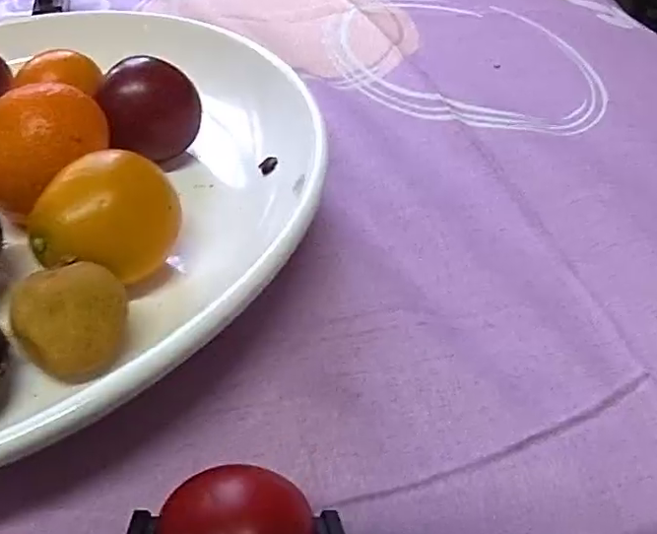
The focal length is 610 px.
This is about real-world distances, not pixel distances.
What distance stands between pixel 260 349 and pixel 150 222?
4.5 cm

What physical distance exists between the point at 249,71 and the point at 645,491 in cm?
19.5

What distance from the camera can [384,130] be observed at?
24.5 centimetres

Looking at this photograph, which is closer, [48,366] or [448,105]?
[48,366]

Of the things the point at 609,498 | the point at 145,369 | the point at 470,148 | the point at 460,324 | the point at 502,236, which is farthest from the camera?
the point at 470,148

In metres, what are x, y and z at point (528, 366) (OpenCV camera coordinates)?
(0.059, 0.027, 0.169)

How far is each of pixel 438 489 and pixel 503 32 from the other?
28.5 cm

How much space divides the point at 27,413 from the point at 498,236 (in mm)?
160

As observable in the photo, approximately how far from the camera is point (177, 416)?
143 millimetres

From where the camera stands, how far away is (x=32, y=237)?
0.141 meters

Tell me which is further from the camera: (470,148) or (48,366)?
(470,148)

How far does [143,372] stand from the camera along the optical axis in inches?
4.29

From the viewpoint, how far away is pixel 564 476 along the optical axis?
0.144 m

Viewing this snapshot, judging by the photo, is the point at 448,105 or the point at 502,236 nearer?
the point at 502,236

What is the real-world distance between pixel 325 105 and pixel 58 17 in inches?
5.35

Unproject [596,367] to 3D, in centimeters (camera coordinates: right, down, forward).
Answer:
(8.2, 2.7, 17.1)

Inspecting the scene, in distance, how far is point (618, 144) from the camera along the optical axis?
262 mm

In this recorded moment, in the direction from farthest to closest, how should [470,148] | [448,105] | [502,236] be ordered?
1. [448,105]
2. [470,148]
3. [502,236]

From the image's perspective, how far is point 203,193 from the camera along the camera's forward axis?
0.199 meters

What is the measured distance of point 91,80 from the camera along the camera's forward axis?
0.659 ft

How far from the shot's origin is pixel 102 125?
6.80 inches

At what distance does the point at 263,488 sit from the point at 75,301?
0.060 meters

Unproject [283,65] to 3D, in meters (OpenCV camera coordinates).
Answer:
(-0.015, -0.075, 0.216)
